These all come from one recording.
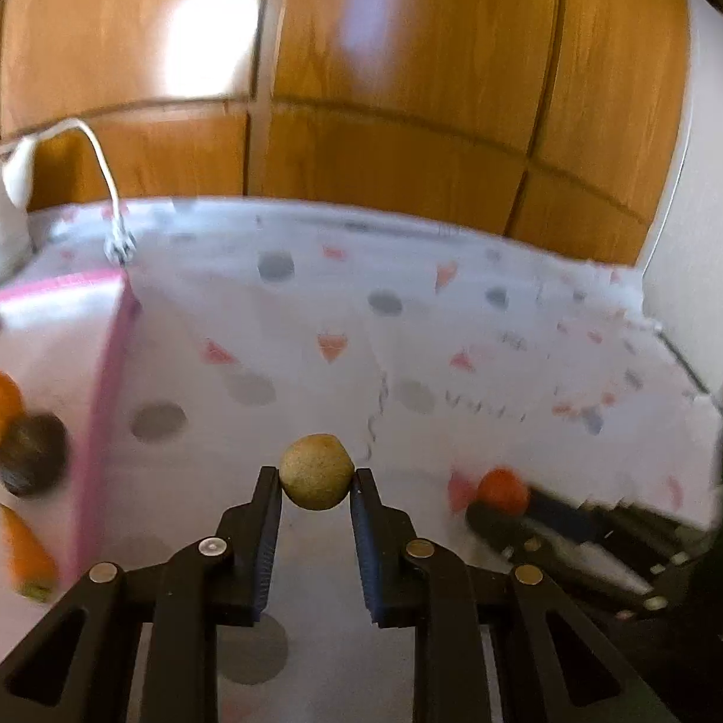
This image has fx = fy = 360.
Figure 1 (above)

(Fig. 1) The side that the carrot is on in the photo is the left.
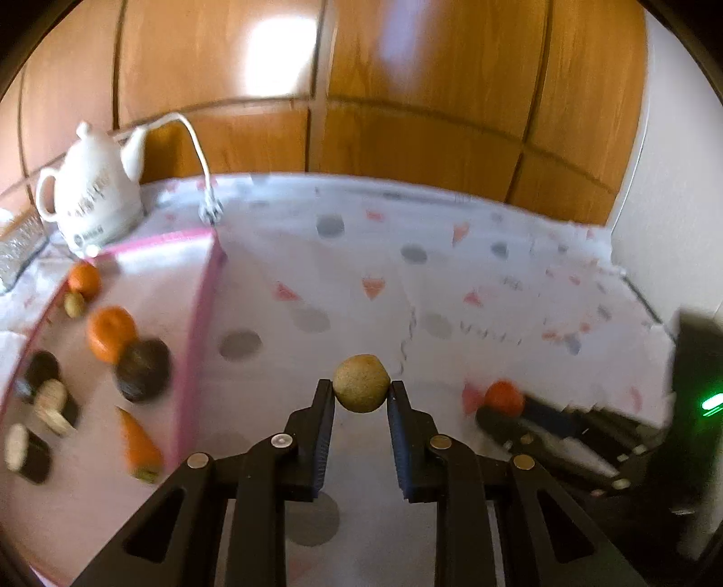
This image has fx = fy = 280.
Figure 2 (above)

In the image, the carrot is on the left.
